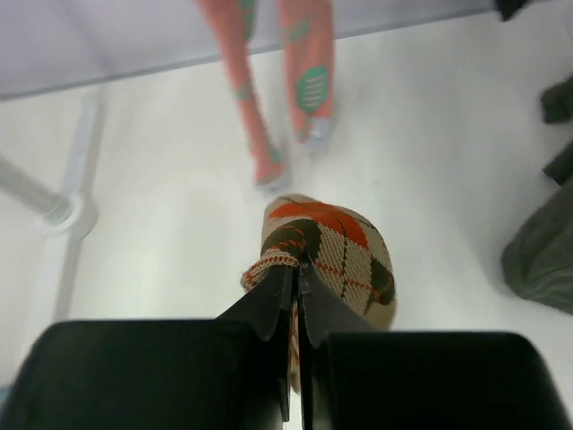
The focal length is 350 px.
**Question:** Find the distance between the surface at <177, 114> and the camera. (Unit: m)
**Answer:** 0.471 m

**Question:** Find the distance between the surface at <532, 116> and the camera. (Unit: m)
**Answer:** 0.384 m

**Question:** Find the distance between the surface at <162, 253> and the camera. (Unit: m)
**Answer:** 0.378 m

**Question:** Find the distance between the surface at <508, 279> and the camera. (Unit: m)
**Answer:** 0.296 m

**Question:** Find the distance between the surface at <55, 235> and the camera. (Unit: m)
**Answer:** 0.385 m

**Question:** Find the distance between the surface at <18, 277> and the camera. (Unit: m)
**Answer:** 0.391 m

